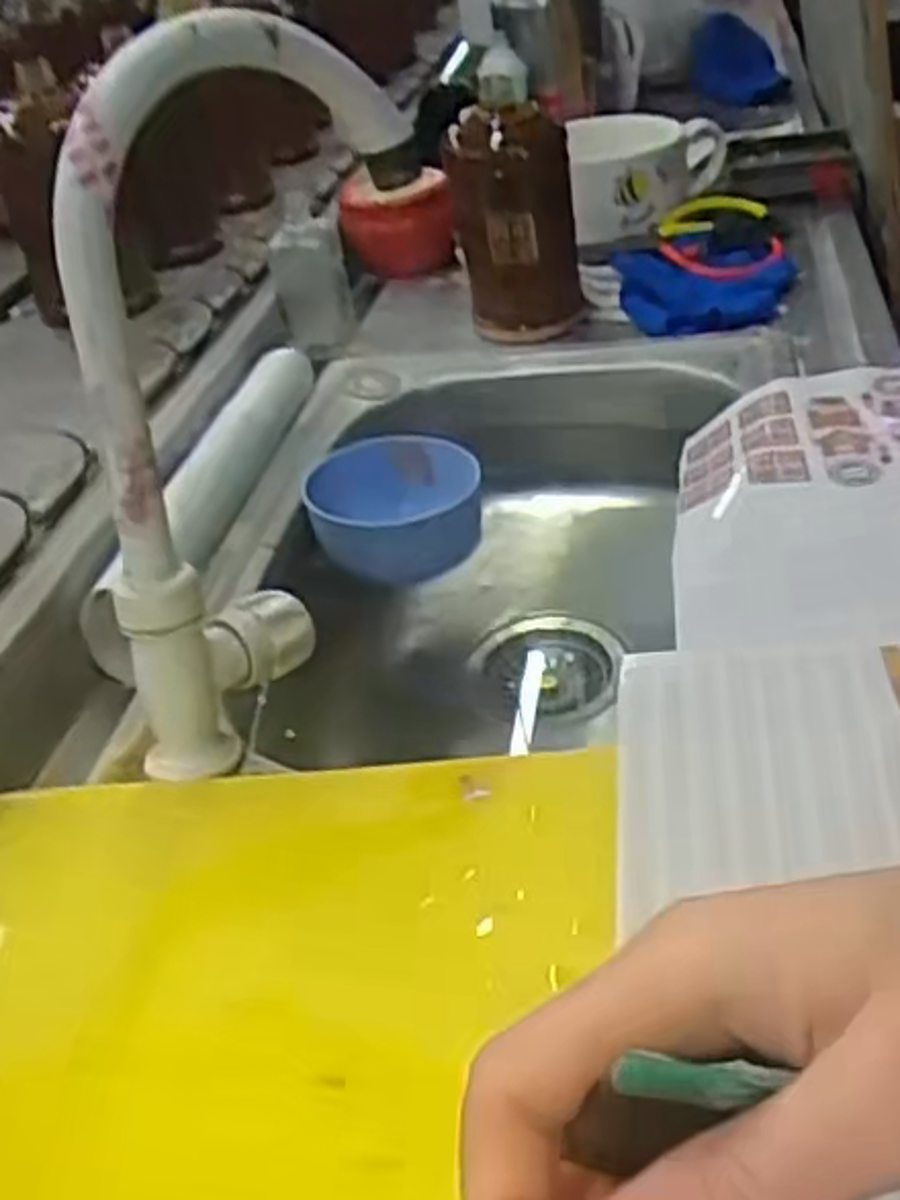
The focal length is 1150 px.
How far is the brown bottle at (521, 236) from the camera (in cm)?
86.2
